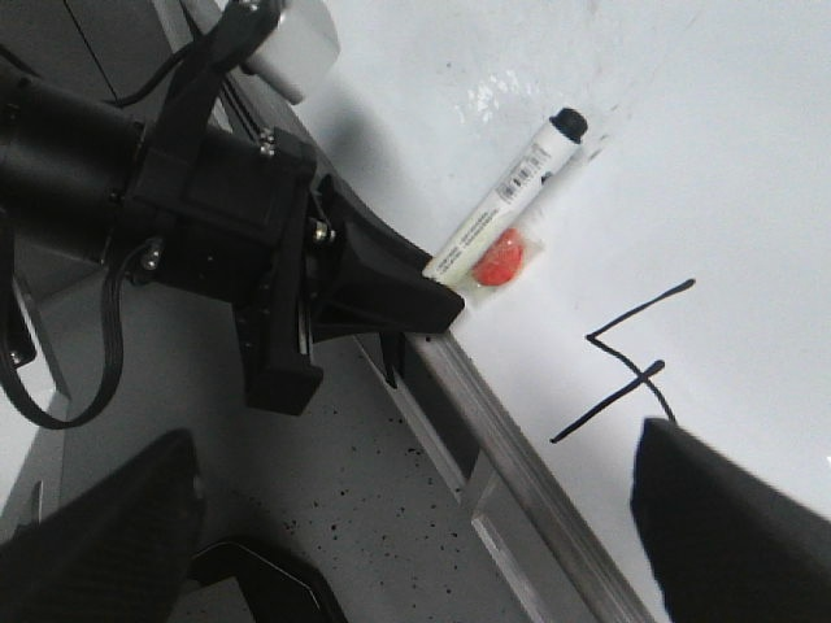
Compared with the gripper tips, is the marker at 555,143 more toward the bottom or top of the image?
top
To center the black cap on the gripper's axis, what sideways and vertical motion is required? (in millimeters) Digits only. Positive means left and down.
(-60, -47)
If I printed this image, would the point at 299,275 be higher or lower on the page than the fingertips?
higher
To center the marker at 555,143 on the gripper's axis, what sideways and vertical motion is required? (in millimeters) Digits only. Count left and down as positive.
(-55, -40)
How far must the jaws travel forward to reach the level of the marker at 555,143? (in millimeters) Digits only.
159
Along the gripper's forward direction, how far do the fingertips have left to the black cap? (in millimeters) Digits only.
159
